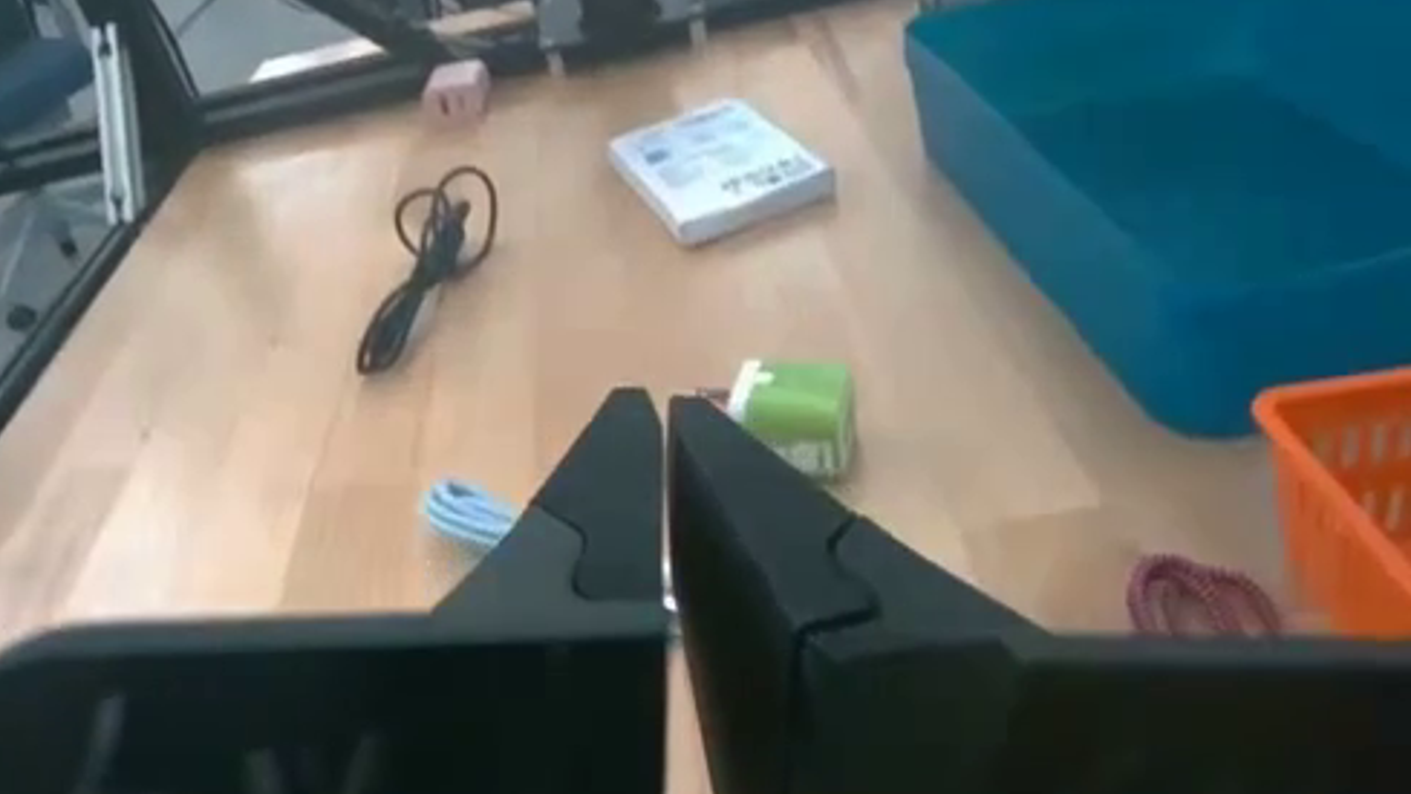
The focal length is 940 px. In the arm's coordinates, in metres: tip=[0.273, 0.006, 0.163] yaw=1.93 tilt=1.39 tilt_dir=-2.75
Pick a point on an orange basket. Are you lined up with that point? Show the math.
Orange basket: at (1389, 440)
Spot straight below the gripper: below the picture
Offset right in the picture ≈ 0.173 m
Offset up in the picture ≈ 0.103 m
Picture right, in the arm's axes = (cos(yaw), sin(yaw)) = (cos(1.93), sin(1.93)) = (-0.352, 0.936)
Picture up, in the arm's axes = (-sin(yaw), cos(yaw)) = (-0.936, -0.352)
Move = offset right · picture right + offset up · picture up = 0.173 · (-0.352, 0.936) + 0.103 · (-0.936, -0.352) = (-0.157, 0.126) m
Goal = tip + move = (0.273, 0.006) + (-0.157, 0.126) = (0.116, 0.132) m
Distance to move = √((-0.157)² + 0.126²) = 0.201 m
Lined up (within 0.02 m)? 0.201 ≥ 0.02, so no
